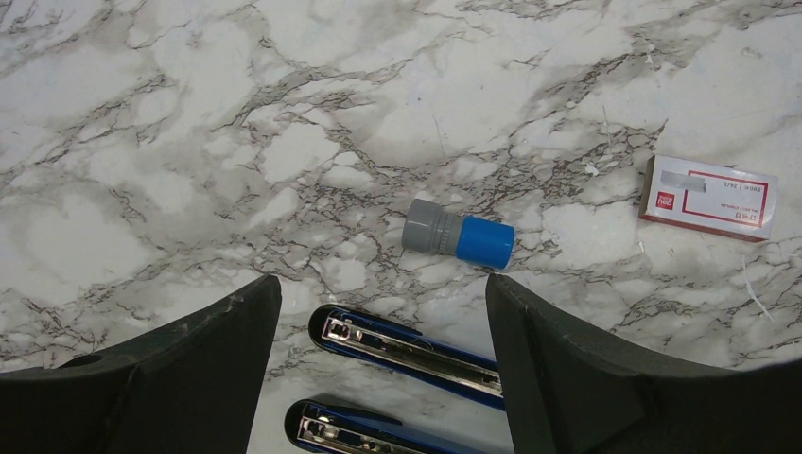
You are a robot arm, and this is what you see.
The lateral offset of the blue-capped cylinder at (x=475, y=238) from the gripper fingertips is five centimetres to the right.
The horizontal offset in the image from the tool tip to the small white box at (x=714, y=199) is nineteen centimetres to the right.
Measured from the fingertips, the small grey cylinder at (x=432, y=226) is ten centimetres away.
